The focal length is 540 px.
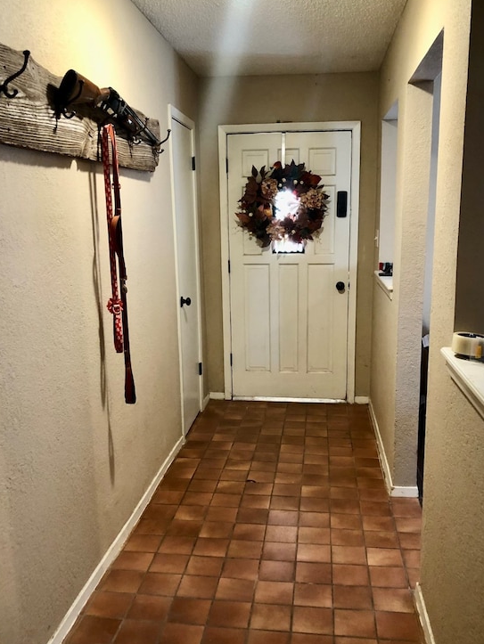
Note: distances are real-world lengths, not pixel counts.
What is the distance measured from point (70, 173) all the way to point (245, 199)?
222 centimetres

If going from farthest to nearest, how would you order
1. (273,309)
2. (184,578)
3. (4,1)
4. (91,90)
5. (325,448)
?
(273,309), (325,448), (184,578), (91,90), (4,1)

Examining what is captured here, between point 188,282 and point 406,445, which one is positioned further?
point 188,282

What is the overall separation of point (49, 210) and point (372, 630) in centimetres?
183

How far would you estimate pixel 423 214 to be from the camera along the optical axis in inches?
105

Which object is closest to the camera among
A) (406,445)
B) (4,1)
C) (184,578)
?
(4,1)

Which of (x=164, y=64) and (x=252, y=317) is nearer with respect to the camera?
(x=164, y=64)

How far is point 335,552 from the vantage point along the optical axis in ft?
7.77

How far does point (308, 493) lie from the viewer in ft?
9.44

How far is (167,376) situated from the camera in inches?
125

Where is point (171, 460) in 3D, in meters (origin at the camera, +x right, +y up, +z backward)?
(-0.42, -0.83, -3.25)

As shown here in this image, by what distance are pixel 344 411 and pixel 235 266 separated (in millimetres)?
1376

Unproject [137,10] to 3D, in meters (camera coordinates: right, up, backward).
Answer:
(-0.50, 1.49, -2.62)

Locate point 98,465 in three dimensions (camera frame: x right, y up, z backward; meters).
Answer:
(-0.58, -0.58, -2.19)

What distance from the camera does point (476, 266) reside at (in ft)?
5.10

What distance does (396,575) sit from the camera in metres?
2.20

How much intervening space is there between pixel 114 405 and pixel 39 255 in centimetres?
86

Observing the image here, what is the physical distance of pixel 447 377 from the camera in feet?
5.43

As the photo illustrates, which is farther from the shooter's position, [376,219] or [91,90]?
[376,219]

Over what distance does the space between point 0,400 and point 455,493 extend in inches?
51.7

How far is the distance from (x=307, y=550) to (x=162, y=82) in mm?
2557

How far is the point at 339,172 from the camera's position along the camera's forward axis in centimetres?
398

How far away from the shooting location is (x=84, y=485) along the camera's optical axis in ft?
6.75
